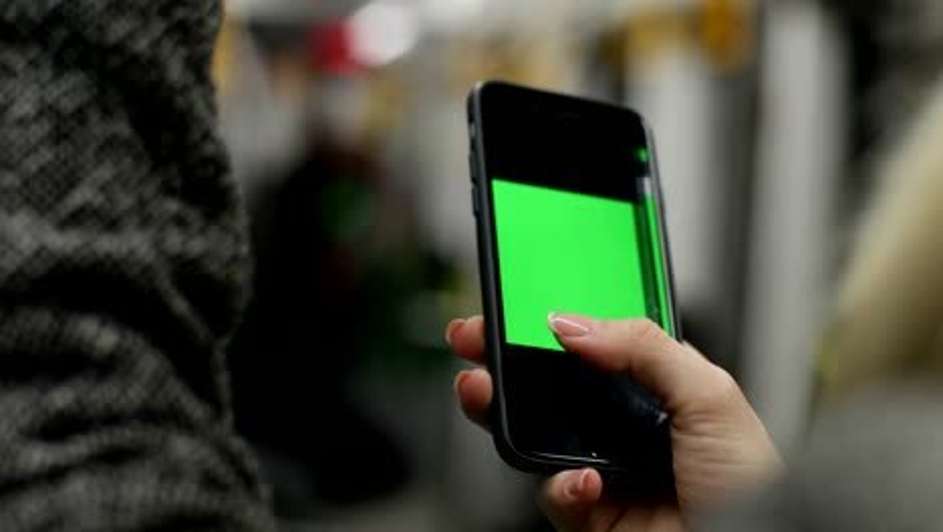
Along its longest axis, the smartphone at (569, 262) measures 133 mm.
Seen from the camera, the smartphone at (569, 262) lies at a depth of 642 mm.
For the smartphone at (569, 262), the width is 66 mm.
